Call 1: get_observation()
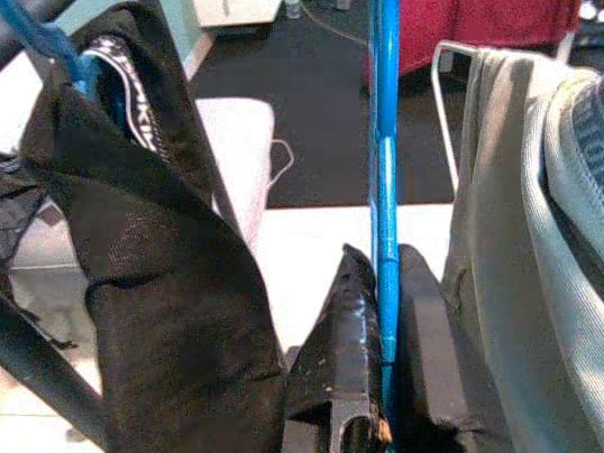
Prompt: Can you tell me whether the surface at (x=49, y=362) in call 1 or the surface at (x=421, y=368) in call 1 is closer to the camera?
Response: The surface at (x=421, y=368) in call 1

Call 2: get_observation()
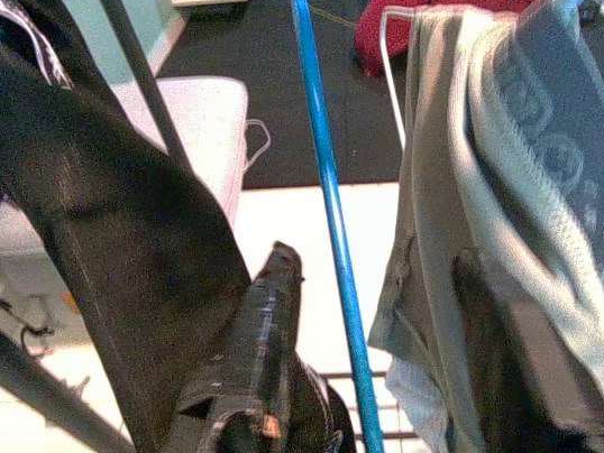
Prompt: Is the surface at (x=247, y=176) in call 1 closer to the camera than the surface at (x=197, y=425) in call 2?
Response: Nope

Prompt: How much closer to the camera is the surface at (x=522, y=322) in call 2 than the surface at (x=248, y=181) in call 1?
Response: 824 millimetres

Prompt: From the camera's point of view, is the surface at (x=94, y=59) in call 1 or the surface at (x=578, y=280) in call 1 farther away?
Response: The surface at (x=94, y=59) in call 1

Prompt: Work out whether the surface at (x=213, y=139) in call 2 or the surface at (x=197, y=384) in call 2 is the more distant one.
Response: The surface at (x=213, y=139) in call 2

